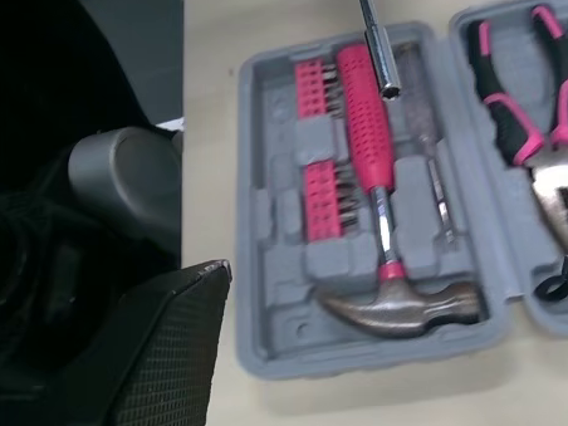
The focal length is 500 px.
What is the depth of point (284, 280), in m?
0.237
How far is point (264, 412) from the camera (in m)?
0.217
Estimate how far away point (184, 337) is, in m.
0.077
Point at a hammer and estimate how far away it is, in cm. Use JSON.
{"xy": [400, 312], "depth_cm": 21.8}
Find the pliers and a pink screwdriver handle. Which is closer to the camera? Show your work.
Pliers: at (553, 161), depth ≈ 23.7 cm
Pink screwdriver handle: at (366, 114), depth ≈ 26.7 cm
Depths: 23.7 < 26.7
Answer: pliers
